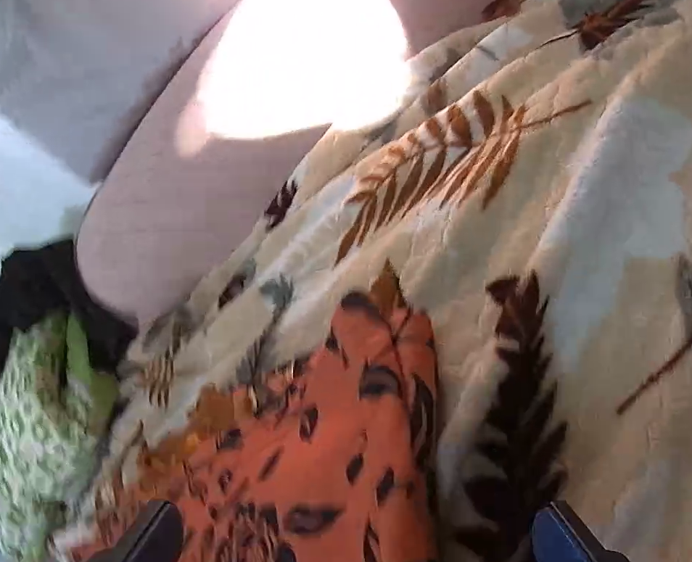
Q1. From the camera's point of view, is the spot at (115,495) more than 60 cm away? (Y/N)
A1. N

